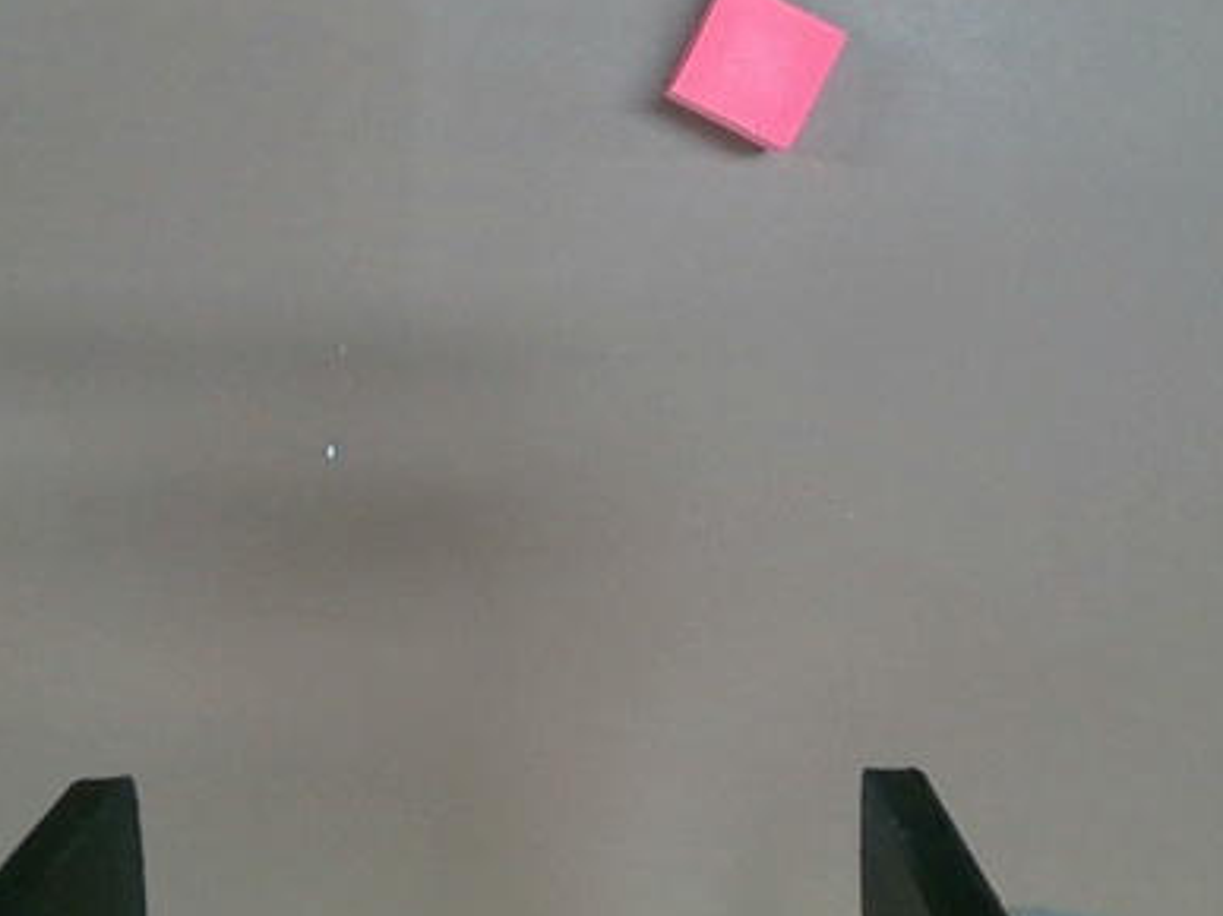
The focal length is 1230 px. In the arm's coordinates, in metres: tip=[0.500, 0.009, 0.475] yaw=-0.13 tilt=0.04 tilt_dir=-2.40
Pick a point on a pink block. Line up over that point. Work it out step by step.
Pink block: pixel (760, 58)
Going straight down, the gripper lands at: (579, 326)
Error right in the picture ~ 0.085 m
Error up in the picture ~ 0.130 m
Picture right, in the arm's axes = (cos(yaw), sin(yaw)) = (cos(-0.13), sin(-0.13)) = (0.992, -0.130)
Picture up, in the arm's axes = (-sin(yaw), cos(yaw)) = (0.130, 0.992)
Move = error right * picture right + error up * picture up = 0.085 * (0.992, -0.130) + 0.130 * (0.130, 0.992) = (0.101, 0.118) m
Target = tip + move = (0.500, 0.009) + (0.101, 0.118) = (0.601, 0.127) m
Length of the move = sqrt(0.101**2 + 0.118**2) = 0.155 m
Already lined up (within 0.02 m)? 0.155 >= 0.02, so no
